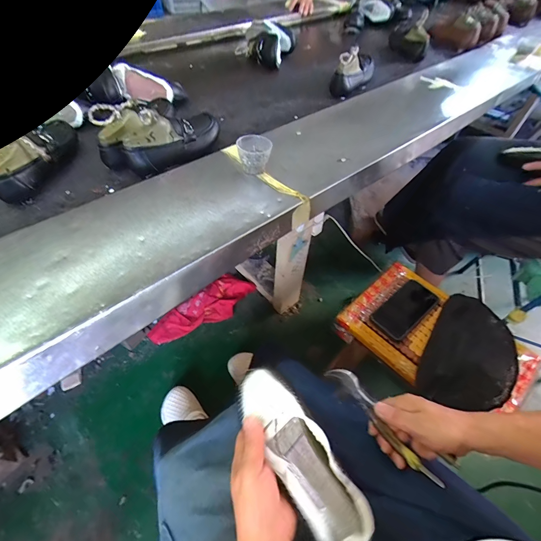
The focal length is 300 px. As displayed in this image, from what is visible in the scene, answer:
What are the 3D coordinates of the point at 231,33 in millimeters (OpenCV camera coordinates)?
(-147, -896, 1140)

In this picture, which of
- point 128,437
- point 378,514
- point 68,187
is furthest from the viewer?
point 128,437

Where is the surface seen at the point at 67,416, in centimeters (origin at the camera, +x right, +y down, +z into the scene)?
(-64.1, 45.9, 95.1)

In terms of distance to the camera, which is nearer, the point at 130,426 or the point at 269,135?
the point at 269,135

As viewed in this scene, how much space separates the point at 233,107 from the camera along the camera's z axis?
0.806 m

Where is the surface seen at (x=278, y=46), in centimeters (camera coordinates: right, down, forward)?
(2.3, -68.9, 92.7)

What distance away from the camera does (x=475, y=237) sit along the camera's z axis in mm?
859

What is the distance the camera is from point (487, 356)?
1.837ft

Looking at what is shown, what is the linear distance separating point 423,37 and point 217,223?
44.90 inches

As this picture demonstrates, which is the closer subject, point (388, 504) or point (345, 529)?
point (345, 529)

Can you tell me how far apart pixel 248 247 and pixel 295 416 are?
25.5 centimetres

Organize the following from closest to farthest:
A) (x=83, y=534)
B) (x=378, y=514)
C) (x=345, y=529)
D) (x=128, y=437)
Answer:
(x=345, y=529) → (x=378, y=514) → (x=83, y=534) → (x=128, y=437)

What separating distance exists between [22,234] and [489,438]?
690mm

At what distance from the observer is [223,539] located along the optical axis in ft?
1.238

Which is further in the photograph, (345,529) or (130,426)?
(130,426)

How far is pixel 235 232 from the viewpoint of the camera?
471 mm

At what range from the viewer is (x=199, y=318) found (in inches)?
45.39

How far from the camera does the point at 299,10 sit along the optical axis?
130.5 cm

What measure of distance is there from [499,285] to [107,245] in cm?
138.3

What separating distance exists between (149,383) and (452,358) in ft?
2.939

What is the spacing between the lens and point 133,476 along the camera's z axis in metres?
0.857

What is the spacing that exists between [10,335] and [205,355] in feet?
2.472

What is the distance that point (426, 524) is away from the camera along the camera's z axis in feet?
1.184
